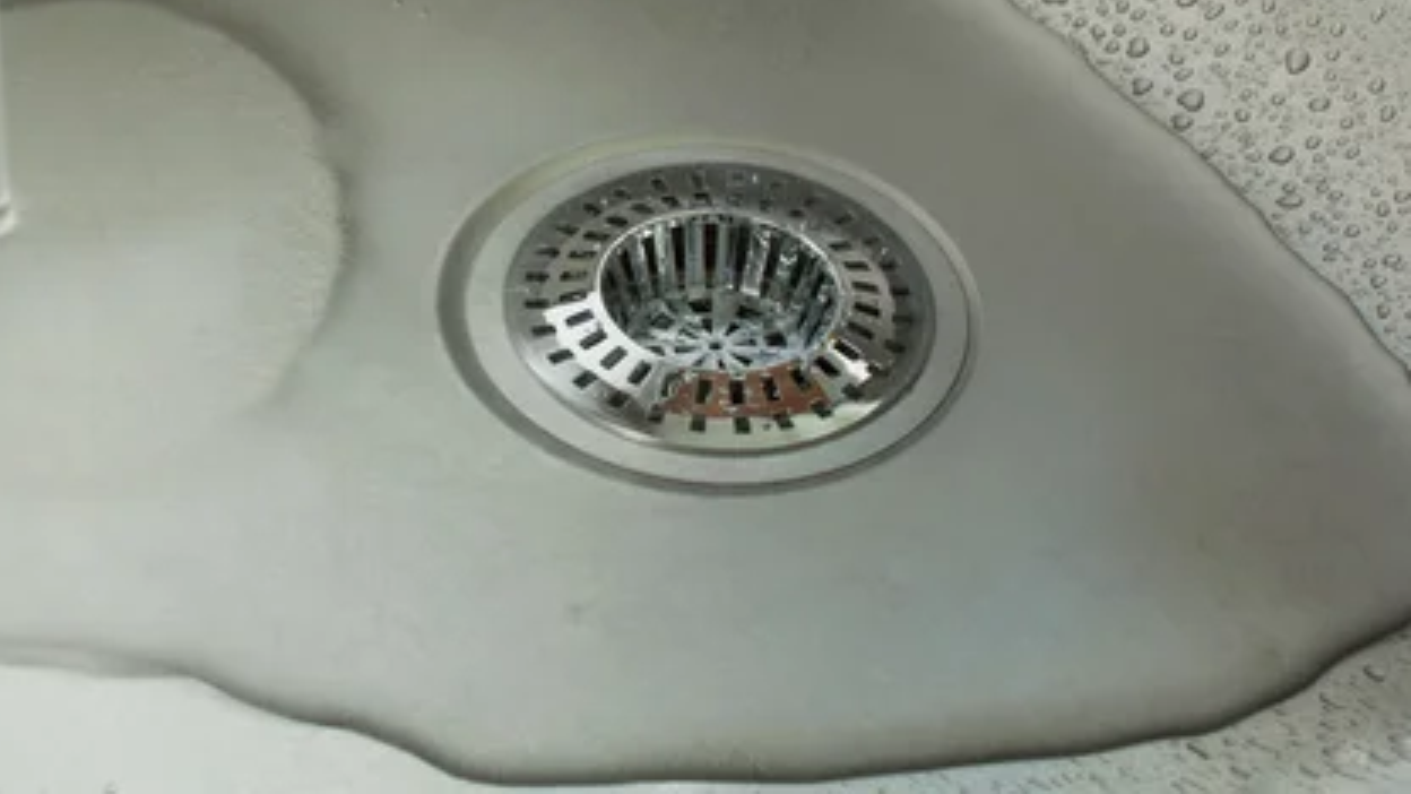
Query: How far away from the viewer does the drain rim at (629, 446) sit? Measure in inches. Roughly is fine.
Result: 25 in
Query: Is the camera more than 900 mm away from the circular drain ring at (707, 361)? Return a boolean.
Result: false
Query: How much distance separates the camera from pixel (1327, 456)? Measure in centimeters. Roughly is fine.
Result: 62 cm
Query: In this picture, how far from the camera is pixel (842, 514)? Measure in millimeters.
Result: 615 mm
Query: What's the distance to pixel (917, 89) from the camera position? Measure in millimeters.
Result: 690 mm
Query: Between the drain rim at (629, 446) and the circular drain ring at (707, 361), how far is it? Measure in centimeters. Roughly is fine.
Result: 3 cm
